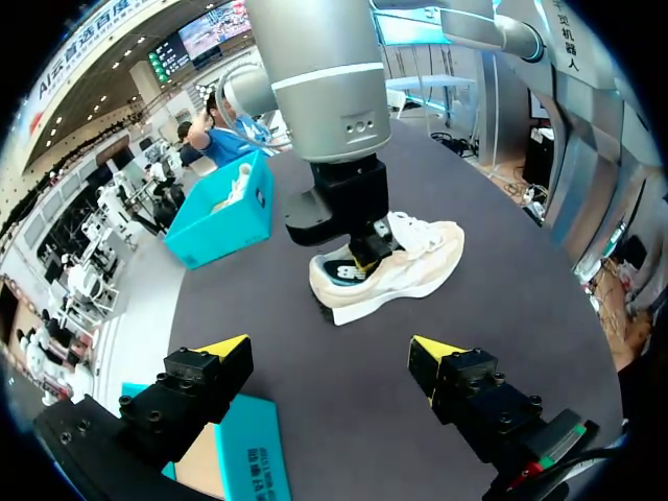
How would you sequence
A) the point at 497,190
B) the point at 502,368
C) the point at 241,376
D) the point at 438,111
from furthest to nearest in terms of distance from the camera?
the point at 438,111, the point at 497,190, the point at 502,368, the point at 241,376

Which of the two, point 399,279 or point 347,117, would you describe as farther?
point 399,279

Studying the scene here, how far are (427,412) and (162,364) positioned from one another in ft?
2.02

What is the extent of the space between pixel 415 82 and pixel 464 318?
2311 millimetres

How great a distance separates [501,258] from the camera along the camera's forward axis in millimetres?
340

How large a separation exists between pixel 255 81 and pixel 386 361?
0.39 m

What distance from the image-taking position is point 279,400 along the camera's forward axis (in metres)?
0.30

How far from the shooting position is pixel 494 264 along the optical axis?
1.113 feet

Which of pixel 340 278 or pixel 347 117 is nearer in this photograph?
pixel 347 117

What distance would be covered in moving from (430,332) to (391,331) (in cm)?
6.3

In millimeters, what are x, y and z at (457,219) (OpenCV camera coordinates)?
(282, -81, 434)

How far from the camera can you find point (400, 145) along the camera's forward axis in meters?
0.72

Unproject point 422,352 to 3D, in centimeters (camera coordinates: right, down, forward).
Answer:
(4.2, 4.4, 8.9)

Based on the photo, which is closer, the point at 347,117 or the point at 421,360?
the point at 421,360

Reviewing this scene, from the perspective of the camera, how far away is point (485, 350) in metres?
0.26

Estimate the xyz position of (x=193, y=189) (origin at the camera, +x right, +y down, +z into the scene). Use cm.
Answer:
(-53.9, -26.0, 71.3)

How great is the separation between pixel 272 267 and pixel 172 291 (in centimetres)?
40.3

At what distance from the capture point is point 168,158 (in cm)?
446.6

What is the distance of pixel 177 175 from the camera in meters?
4.42

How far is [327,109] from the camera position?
0.436 ft

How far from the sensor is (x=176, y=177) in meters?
4.40

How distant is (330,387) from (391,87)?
233.4 cm

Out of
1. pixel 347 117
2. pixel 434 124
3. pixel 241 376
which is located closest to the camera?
pixel 241 376
